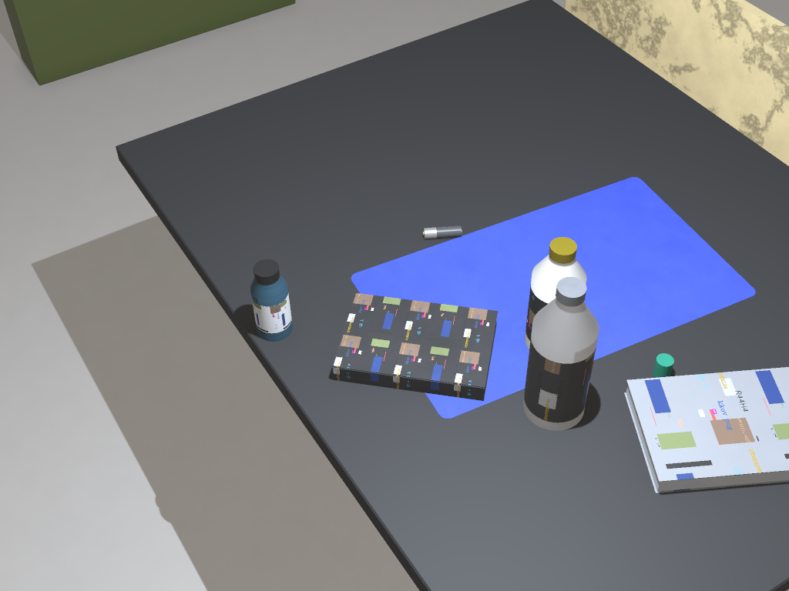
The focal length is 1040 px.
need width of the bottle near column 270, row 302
about 0.04 meters
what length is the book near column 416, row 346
about 0.18 meters
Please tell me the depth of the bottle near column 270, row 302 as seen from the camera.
about 1.22 meters
